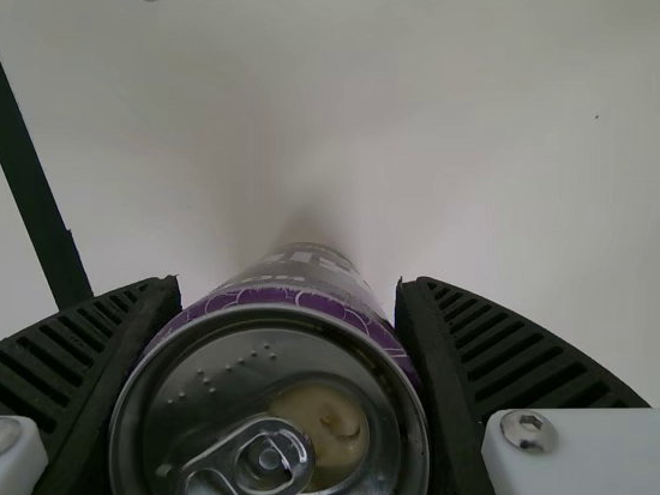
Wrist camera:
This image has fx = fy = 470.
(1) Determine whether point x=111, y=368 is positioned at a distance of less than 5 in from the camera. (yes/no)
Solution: Yes.
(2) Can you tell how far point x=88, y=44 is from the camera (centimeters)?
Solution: 21.3
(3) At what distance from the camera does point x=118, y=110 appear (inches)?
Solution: 8.5
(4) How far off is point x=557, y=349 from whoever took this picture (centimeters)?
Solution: 8.3
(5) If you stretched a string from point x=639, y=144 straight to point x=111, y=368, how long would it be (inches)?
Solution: 9.3
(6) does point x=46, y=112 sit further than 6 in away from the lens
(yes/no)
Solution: Yes.
